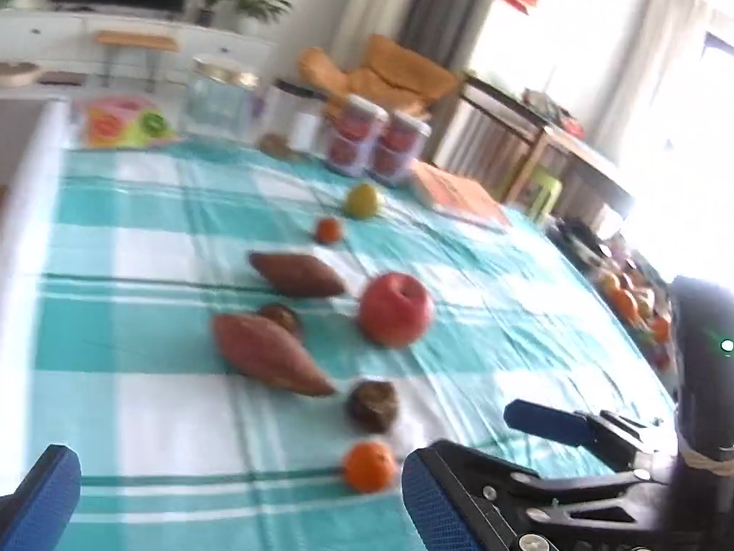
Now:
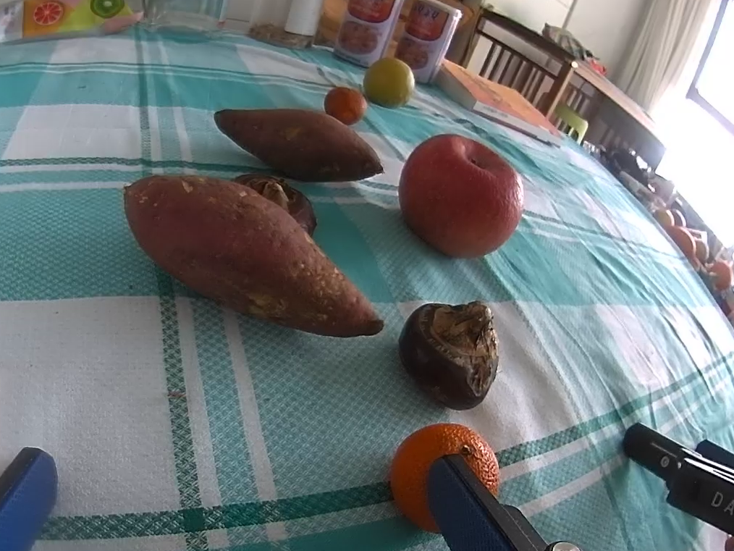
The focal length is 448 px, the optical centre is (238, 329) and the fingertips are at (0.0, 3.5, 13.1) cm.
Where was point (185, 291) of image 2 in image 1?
[238, 372]
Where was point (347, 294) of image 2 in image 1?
[320, 379]
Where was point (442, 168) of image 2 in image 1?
[382, 298]
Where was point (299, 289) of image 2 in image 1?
[299, 376]
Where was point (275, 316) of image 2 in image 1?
[285, 387]
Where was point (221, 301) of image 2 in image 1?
[257, 378]
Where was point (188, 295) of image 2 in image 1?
[240, 374]
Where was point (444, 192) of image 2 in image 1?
[382, 313]
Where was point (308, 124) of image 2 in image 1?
[306, 267]
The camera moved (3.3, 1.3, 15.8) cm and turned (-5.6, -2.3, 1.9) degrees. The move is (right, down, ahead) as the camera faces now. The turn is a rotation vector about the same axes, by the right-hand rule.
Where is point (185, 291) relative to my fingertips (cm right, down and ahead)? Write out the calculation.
Same point in image 1: (238, 372)
Lens distortion: small
Without the rotation = (238, 372) rotated by (5.6, 2.3, -1.9) degrees = (257, 328)
Parallax in x = 257 − 185 = 72 px
Pixels from centre = 257 − 238 = 19 px
Depth = (focal length × move right − pixels from centre × move ahead) ÷ parallax = (448 × 3.3 − 19 × 15.8) ÷ 72 = (1478.4 − 300.2) ÷ 72 = 1178.2 ÷ 72 = 16.4 cm
Right of the camera = (x − centre x) × depth ÷ focal length = (185 − 238) × 16.4 ÷ 448 = -1.9 cm
Down from the camera = (y − centre y) × depth ÷ focal length = (291 − 329) × 16.4 ÷ 448 = -1.4 cm
From the fingertips = (right, down, depth) − fingertips = (-1.9, -1.4, 16.4) − (0.0, 3.5, 13.1) = (-1.9, -4.9, 3.3) cm
Between the fingers? no
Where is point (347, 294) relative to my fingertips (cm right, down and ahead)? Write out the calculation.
Same point in image 1: (320, 379)
Lens distortion: too large to triangulate
Depth ≈ 14.4 cm
Right of the camera = (x − centre x) × depth ÷ focal length = (347 − 238) × 14.4 ÷ 448 = 3.5 cm
Down from the camera = (y − centre y) × depth ÷ focal length = (294 − 329) × 14.4 ÷ 448 = -1.1 cm
From the fingertips = (right, down, depth) − fingertips = (3.5, -1.1, 14.4) − (0.0, 3.5, 13.1) = (3.5, -4.6, 1.3) cm
Between the fingers? no
